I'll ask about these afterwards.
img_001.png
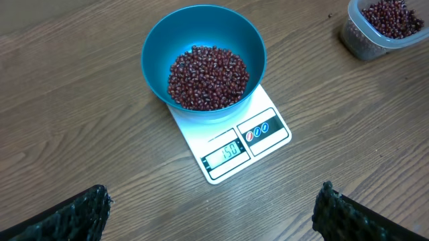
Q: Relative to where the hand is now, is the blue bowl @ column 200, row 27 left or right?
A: Left.
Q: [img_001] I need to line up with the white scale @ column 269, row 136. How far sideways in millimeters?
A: Right: 85 millimetres.
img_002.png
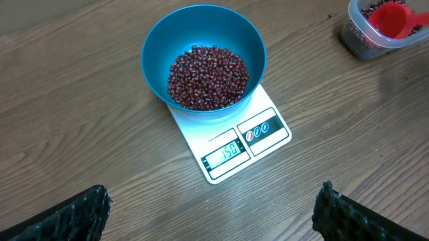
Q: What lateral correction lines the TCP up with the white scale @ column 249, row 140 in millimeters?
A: Right: 53 millimetres.
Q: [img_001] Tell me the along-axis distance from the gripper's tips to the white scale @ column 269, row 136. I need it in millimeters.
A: 228 millimetres.
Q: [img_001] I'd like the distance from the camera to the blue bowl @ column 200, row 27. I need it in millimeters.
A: 343 millimetres.
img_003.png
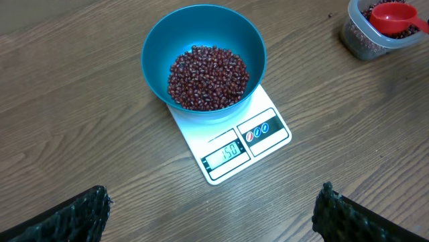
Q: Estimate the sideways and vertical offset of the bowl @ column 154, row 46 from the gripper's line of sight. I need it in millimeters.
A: Left: 89 millimetres and up: 31 millimetres.
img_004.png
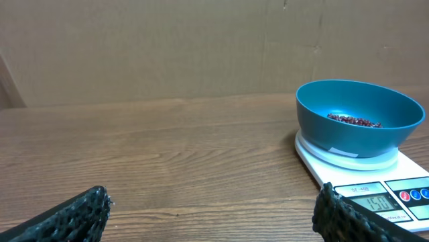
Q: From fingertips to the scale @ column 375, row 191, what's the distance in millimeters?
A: 285 millimetres.
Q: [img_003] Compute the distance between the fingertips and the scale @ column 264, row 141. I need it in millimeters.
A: 260 millimetres.
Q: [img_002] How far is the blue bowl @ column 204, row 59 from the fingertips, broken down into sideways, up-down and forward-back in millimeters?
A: Left: 18 millimetres, up: 8 millimetres and forward: 282 millimetres.
